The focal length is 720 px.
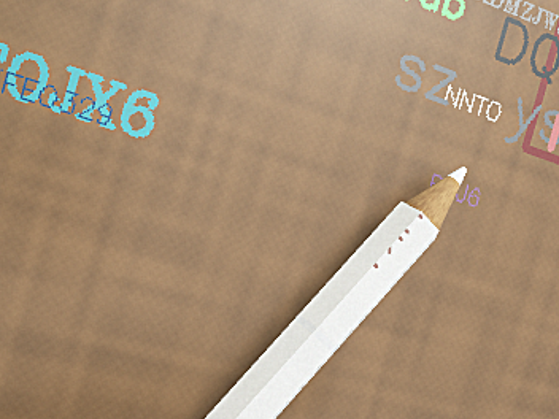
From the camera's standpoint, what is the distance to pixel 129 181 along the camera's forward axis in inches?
4.83

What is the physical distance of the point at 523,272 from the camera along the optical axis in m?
0.15

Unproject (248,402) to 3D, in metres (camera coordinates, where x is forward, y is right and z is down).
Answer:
(0.121, -0.005, 0.033)

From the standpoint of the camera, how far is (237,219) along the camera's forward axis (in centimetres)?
12.9

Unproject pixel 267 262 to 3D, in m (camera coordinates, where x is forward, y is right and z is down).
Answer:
(0.131, -0.002, 0.010)

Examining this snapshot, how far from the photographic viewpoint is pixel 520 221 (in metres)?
0.15

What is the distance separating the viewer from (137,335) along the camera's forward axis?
124 mm

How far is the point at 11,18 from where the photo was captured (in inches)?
4.56

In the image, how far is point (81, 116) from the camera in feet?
0.39

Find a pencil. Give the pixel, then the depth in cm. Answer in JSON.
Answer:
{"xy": [281, 372], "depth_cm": 12.2}

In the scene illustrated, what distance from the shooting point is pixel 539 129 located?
148mm
